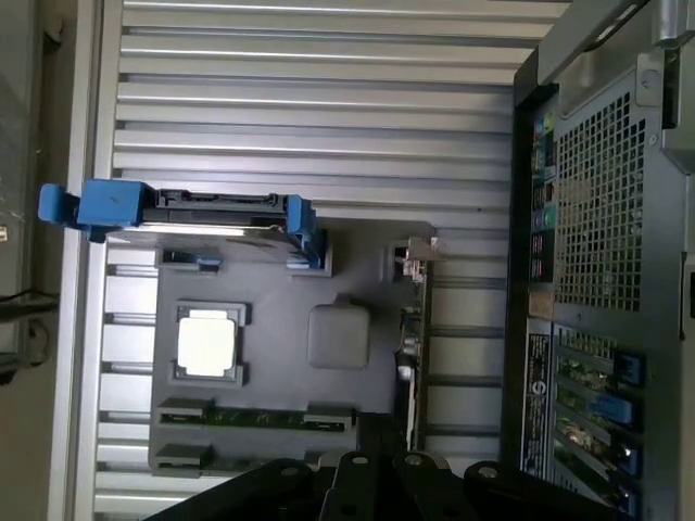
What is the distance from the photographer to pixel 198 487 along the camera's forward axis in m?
0.342

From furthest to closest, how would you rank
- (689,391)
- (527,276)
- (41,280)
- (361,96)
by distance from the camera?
(41,280) → (361,96) → (527,276) → (689,391)

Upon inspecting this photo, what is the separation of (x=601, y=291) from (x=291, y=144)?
0.807ft

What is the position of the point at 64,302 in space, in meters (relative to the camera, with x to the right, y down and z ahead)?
(-0.229, 0.030, 0.344)

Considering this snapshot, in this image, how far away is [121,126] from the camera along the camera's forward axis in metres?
0.356

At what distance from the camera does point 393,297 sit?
335mm

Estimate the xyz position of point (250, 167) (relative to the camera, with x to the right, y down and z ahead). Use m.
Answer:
(-0.079, -0.080, 0.350)

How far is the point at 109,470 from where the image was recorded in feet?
1.126

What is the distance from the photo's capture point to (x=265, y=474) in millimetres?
98

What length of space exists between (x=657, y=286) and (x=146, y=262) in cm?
34.0

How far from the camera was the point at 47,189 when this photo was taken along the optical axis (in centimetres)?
17.8

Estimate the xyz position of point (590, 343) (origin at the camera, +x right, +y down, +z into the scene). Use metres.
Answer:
(0.146, 0.047, 0.254)

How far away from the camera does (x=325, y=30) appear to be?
0.353m

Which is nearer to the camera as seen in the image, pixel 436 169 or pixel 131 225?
pixel 131 225

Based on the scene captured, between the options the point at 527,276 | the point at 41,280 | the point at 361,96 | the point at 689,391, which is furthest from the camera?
the point at 41,280

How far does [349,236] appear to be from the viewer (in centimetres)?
33.9

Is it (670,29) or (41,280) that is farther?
(41,280)

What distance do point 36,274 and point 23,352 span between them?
21.3 centimetres

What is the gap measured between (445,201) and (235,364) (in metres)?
0.209

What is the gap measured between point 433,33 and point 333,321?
27.9 cm

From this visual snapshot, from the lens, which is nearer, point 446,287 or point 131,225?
point 131,225

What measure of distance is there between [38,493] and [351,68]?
146.1 centimetres

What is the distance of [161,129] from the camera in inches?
13.90
